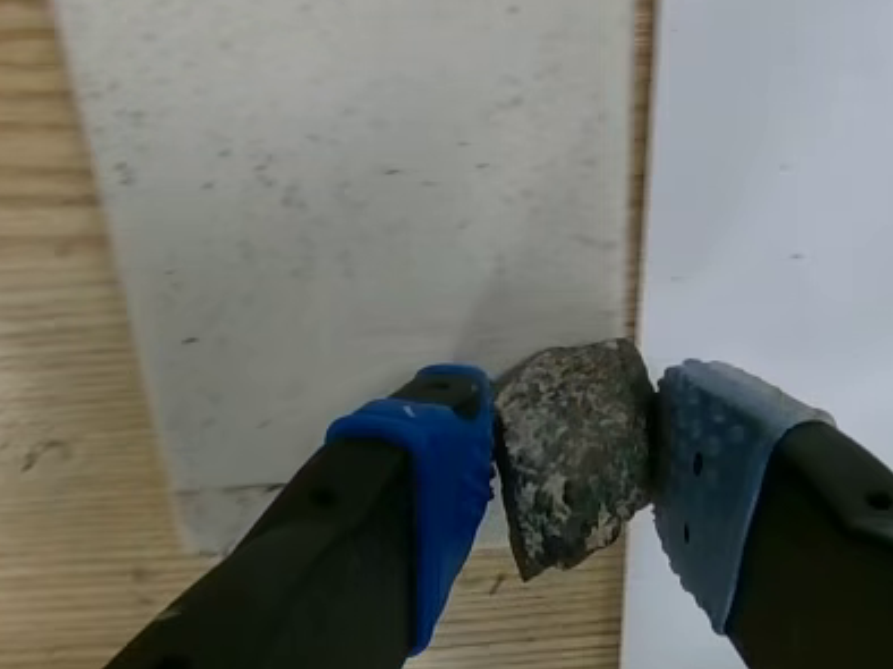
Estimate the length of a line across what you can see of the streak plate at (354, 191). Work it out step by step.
Physical size ≈ 5.9 cm
Edges: (105, 200), (626, 200)
Size in pixels = 626 − 105 = 521 px
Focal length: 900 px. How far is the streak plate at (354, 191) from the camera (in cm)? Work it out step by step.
Distance from the camera = focal length × physical size ÷ size in pixels = 900 × 5.9 ÷ 521 = 10.2 cm
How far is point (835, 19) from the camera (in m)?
0.109
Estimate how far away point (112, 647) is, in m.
0.144
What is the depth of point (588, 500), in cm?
12.9
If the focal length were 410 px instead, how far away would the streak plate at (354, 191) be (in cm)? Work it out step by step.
Distance from the camera = focal length × physical size ÷ size in pixels = 410 × 5.9 ÷ 521 = 4.6 cm
